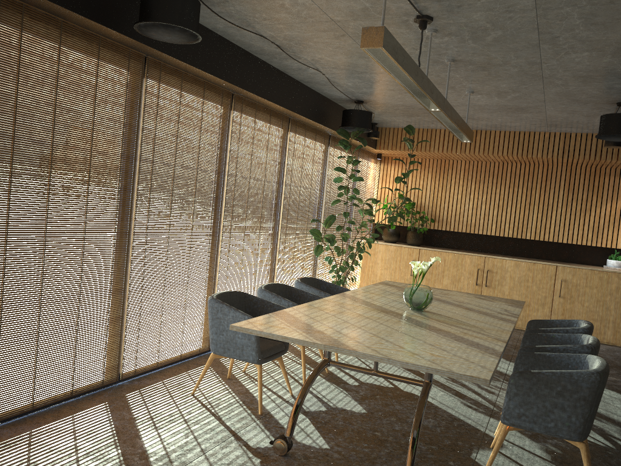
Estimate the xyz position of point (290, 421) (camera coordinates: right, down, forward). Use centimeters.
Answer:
(-15, 139, 396)

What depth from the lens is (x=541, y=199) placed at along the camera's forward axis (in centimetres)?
1017

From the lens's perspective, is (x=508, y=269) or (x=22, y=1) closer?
(x=22, y=1)

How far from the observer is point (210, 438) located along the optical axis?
4.11m

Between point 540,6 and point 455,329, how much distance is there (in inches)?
103

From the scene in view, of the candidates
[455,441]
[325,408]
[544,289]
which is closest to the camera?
[455,441]

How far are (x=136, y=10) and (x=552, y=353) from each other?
172 inches

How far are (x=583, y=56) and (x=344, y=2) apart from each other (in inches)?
94.7

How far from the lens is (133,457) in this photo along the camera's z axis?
3.71 m

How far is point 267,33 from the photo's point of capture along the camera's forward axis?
208 inches

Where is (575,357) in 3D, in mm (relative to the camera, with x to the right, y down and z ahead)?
(2051, 959, 4157)

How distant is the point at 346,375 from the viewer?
6016mm

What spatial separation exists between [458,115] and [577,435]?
3.51m

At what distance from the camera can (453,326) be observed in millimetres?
4677

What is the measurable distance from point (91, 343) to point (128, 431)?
970 mm

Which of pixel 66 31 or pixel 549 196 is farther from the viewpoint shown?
pixel 549 196

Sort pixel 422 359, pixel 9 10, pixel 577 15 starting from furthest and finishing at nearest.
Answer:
pixel 577 15 → pixel 9 10 → pixel 422 359

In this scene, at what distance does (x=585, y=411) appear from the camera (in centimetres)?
364

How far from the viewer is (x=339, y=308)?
4.98 meters

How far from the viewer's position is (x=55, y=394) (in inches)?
174

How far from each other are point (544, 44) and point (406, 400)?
3.61 meters

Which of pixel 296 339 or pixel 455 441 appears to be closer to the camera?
pixel 296 339

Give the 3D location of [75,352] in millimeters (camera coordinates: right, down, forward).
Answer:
(-1988, 1008, 4549)
